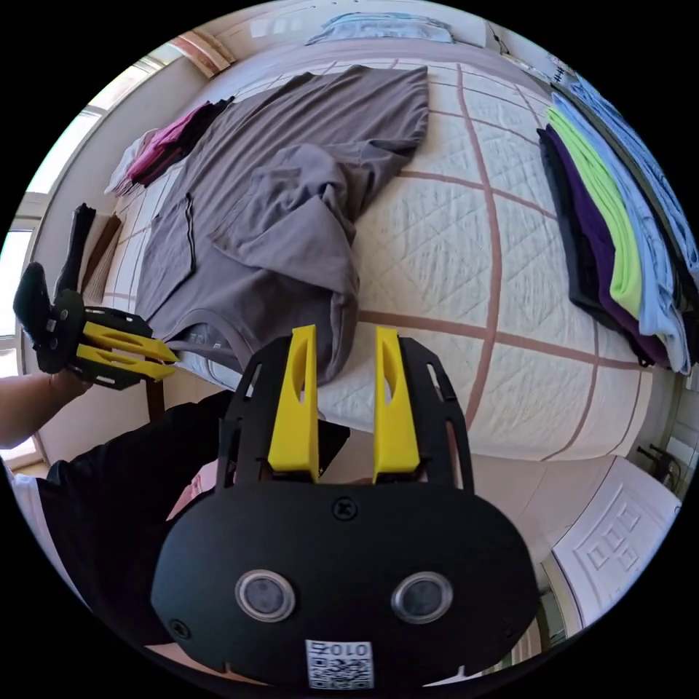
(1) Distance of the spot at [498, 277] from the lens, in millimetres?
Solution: 174 millimetres
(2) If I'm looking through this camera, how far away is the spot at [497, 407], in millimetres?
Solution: 185 millimetres
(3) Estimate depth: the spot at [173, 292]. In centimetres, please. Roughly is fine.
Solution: 27 centimetres
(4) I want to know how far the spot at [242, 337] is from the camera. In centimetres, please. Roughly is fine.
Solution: 23 centimetres
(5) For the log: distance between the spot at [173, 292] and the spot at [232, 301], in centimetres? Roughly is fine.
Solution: 17 centimetres
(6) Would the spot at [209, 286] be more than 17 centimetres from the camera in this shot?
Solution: yes
